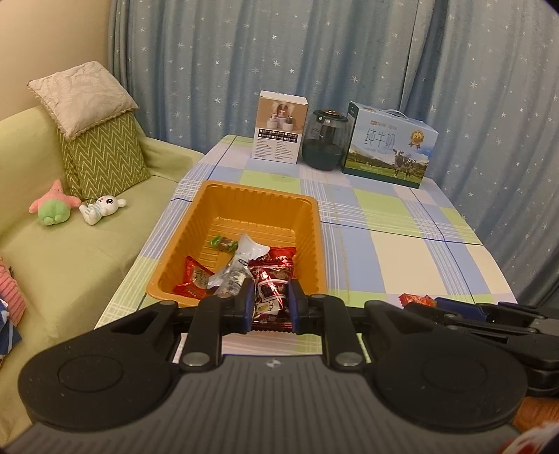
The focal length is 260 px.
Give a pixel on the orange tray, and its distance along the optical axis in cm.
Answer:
[316,224], 42.6 cm

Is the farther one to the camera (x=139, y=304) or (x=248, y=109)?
(x=248, y=109)

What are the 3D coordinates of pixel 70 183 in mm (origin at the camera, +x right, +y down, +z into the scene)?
(-932, -172, 924)

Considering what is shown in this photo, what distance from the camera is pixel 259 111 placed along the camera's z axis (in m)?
0.665

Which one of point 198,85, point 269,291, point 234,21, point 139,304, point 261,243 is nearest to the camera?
point 269,291

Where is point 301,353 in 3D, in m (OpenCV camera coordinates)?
(0.036, 0.170, 0.304)

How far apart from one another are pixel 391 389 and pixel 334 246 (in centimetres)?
44.9

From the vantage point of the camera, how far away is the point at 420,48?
63.5 cm

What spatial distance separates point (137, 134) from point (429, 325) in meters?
1.393

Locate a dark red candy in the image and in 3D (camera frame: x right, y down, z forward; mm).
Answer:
[271, 292], at (-1, 42, 149)

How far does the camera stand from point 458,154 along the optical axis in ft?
2.647

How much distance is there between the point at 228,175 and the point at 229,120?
0.607 m

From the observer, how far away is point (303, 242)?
0.436 m

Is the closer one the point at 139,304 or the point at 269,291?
the point at 269,291

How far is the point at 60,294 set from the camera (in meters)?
0.605

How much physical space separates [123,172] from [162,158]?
0.216 metres

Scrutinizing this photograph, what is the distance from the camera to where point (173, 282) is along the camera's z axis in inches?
12.50

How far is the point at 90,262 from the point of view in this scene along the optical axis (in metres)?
0.733

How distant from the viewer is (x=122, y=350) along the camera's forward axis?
0.057m
